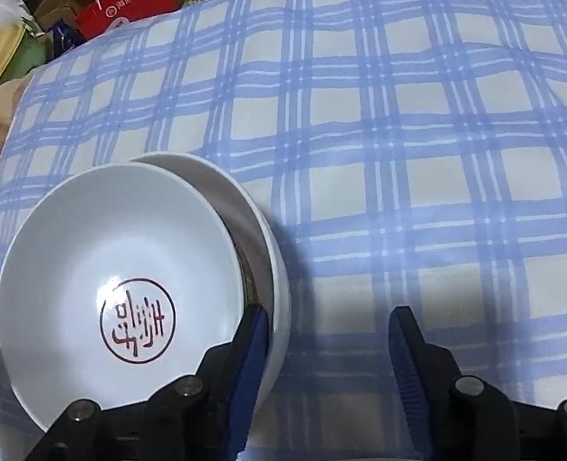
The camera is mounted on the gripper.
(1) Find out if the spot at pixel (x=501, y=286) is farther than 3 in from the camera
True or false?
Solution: true
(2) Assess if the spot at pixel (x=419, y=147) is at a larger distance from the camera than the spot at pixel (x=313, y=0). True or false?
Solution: false
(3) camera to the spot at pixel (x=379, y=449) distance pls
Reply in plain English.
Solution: The depth of the spot at pixel (x=379, y=449) is 5.5 in.
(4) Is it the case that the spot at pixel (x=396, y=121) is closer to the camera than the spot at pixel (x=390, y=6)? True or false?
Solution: true
